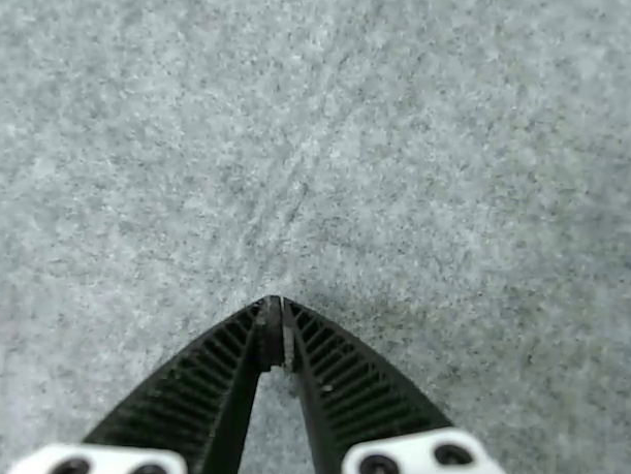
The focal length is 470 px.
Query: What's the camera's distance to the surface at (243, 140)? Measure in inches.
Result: approximately 5.3 inches
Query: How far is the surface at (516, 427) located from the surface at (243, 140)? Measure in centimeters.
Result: approximately 10.7 centimeters
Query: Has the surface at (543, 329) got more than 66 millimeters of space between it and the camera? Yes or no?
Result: yes
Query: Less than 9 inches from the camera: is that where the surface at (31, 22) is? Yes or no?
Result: yes
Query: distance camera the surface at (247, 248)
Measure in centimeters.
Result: approximately 13.2 centimeters
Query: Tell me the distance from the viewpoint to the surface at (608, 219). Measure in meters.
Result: approximately 0.128 meters
